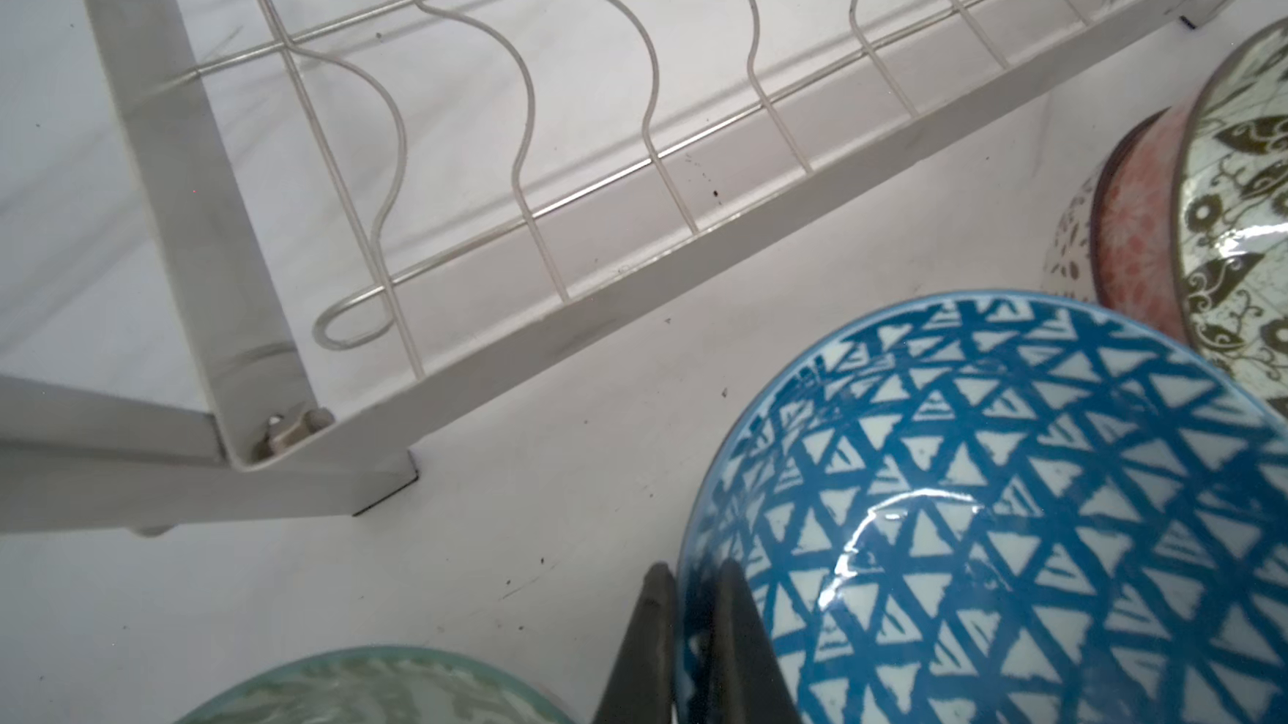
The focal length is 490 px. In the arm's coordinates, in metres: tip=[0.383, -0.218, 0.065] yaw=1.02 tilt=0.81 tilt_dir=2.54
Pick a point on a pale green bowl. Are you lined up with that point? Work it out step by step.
Pale green bowl: at (357, 707)
Spot straight below the gripper: (692, 596)
Offset right in the image ≈ -0.072 m
Offset up in the image ≈ -0.023 m
Image right, in the arm's axes = (cos(yaw), sin(yaw)) = (cos(1.02), sin(1.02)) = (0.523, 0.852)
Image up, in the arm's axes = (-sin(yaw), cos(yaw)) = (-0.852, 0.523)
Move = offset right × image right + offset up × image up = -0.072 × (0.523, 0.852) + (-0.023) × (-0.852, 0.523) = (-0.018, -0.073) m
Goal = tip + move = (0.383, -0.218) + (-0.018, -0.073) = (0.365, -0.291) m
Distance to move = √((-0.018)² + (-0.073)²) = 0.075 m
Lined up (within 0.02 m)? 0.075 ≥ 0.02, so no
